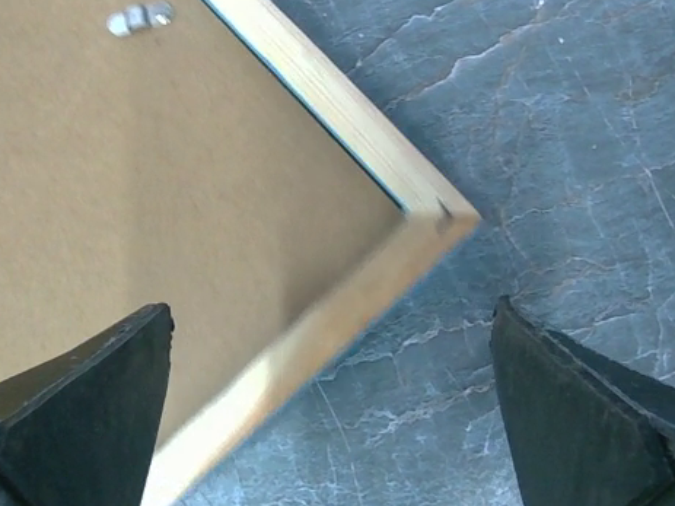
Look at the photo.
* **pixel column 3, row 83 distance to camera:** 8.8 in
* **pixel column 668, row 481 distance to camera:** 2.8 in
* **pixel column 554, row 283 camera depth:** 7.9 in
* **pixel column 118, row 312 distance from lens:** 8.4 in
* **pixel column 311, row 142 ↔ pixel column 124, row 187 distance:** 2.6 in
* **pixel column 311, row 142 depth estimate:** 8.3 in
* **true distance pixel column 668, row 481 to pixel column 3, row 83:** 9.3 in
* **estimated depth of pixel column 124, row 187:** 8.5 in
